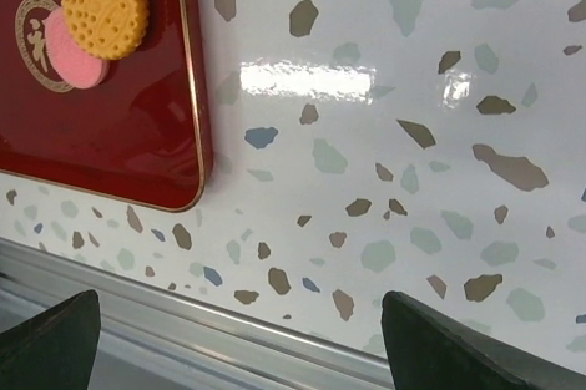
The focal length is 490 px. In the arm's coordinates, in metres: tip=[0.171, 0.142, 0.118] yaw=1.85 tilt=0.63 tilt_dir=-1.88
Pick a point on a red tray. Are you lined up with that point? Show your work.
Red tray: at (127, 137)
Going straight down, the gripper lands at: (364, 177)
Offset right in the picture ≈ -0.146 m
Offset up in the picture ≈ -0.005 m (as if seen from straight overhead; perspective puts the point's pixel above the landing spot)
Picture right, in the arm's axes = (cos(yaw), sin(yaw)) = (cos(1.85), sin(1.85)) = (-0.276, 0.961)
Picture up, in the arm's axes = (-sin(yaw), cos(yaw)) = (-0.961, -0.276)
Move = offset right · picture right + offset up · picture up = -0.146 · (-0.276, 0.961) + (-0.005) · (-0.961, -0.276) = (0.045, -0.139) m
New position = tip + move = (0.171, 0.142) + (0.045, -0.139) = (0.216, 0.003) m
Length of the move = √(0.045² + (-0.139)²) = 0.146 m
Lined up (within 0.02 m)? 0.146 ≥ 0.02, so no
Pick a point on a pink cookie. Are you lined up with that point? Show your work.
Pink cookie: at (80, 69)
Going straight down, the gripper lands at: (364, 177)
Offset right in the picture ≈ -0.167 m
Offset up in the picture ≈ 0.035 m
Picture right, in the arm's axes = (cos(yaw), sin(yaw)) = (cos(1.85), sin(1.85)) = (-0.276, 0.961)
Picture up, in the arm's axes = (-sin(yaw), cos(yaw)) = (-0.961, -0.276)
Move = offset right · picture right + offset up · picture up = -0.167 · (-0.276, 0.961) + 0.035 · (-0.961, -0.276) = (0.012, -0.170) m
New position = tip + move = (0.171, 0.142) + (0.012, -0.170) = (0.183, -0.028) m
Length of the move = √(0.012² + (-0.170)²) = 0.170 m
Lined up (within 0.02 m)? 0.170 ≥ 0.02, so no
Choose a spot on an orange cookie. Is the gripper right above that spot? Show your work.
Orange cookie: at (105, 0)
Going straight down, the gripper lands at: (364, 177)
Offset right in the picture ≈ -0.133 m
Offset up in the picture ≈ 0.073 m
Picture right, in the arm's axes = (cos(yaw), sin(yaw)) = (cos(1.85), sin(1.85)) = (-0.276, 0.961)
Picture up, in the arm's axes = (-sin(yaw), cos(yaw)) = (-0.961, -0.276)
Move = offset right · picture right + offset up · picture up = -0.133 · (-0.276, 0.961) + 0.073 · (-0.961, -0.276) = (-0.033, -0.148) m
New position = tip + move = (0.171, 0.142) + (-0.033, -0.148) = (0.138, -0.006) m
Length of the move = √((-0.033)² + (-0.148)²) = 0.152 m
Lined up (within 0.02 m)? 0.152 ≥ 0.02, so no
